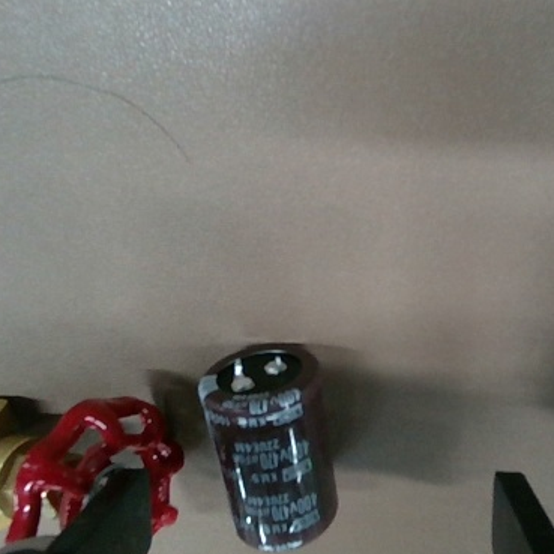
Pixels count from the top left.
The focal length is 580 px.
The capacitor measures 2.8 cm across.
The red-handled brass valve lies at roughly 13.4 cm from the camera.
Taking its longest dimension, the capacitor measures about 5.3 cm.
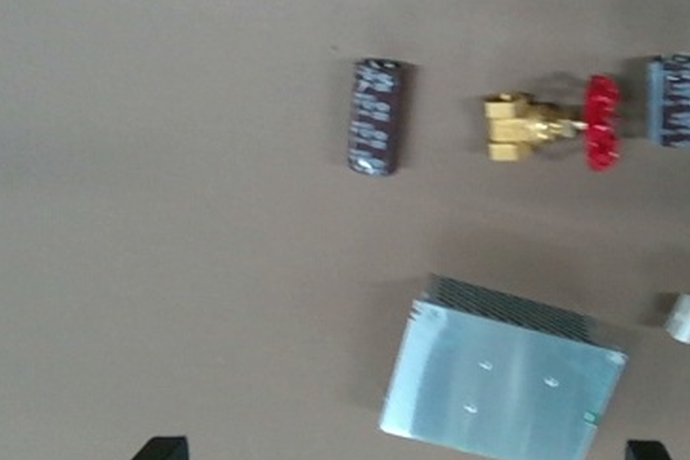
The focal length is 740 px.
The grey metal box measures 13.2 cm across.
The grey metal box lies at roughly 45.4 cm from the camera.
